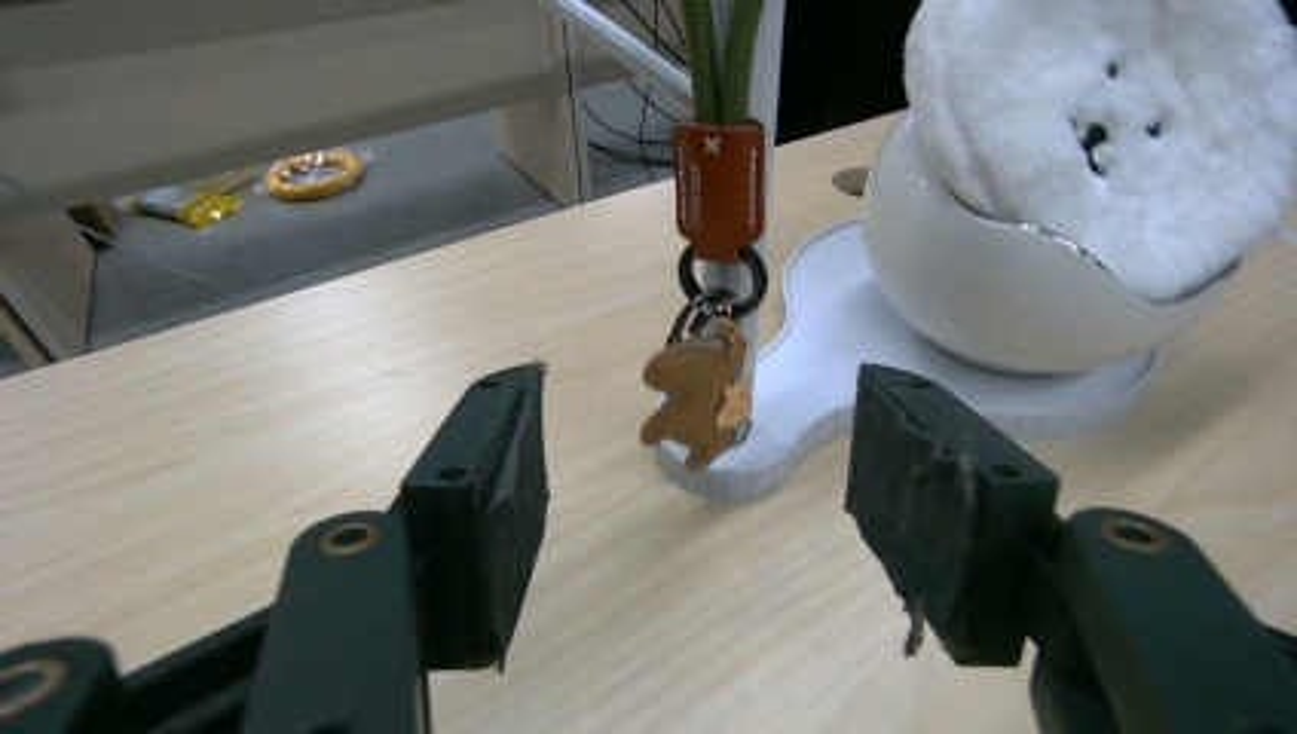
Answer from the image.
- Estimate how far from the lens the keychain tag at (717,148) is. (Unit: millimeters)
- roughly 174mm
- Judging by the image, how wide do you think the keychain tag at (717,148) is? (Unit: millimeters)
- roughly 24mm
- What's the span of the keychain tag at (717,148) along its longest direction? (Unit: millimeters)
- roughly 39mm
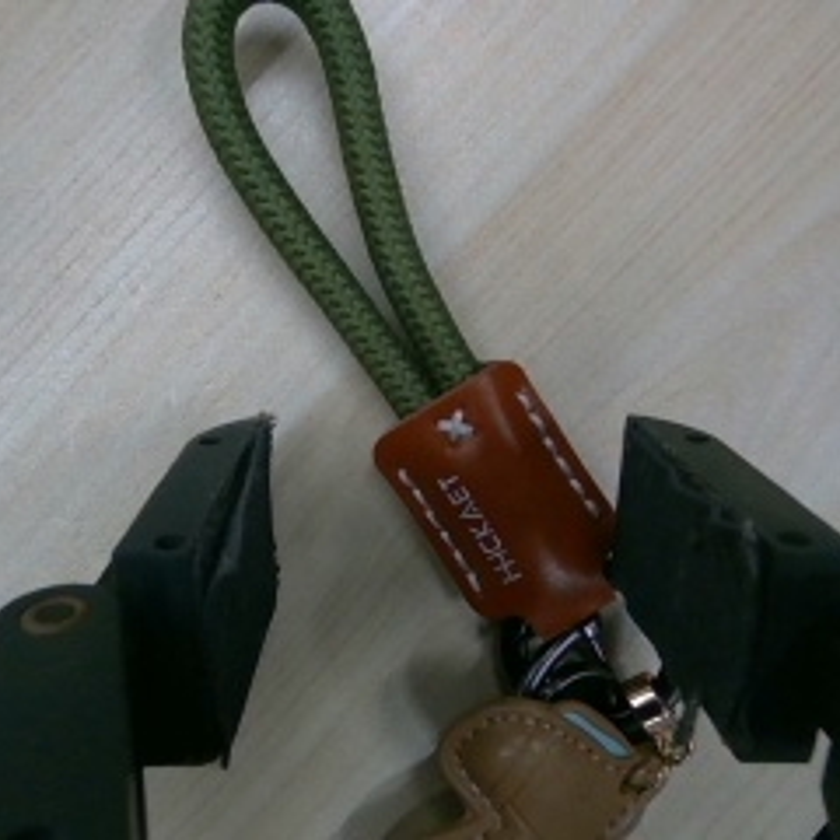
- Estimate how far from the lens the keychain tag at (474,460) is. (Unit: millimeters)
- roughly 106mm
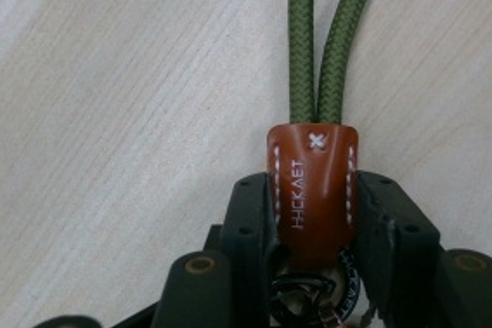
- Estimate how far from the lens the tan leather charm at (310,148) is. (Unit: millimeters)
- roughly 85mm
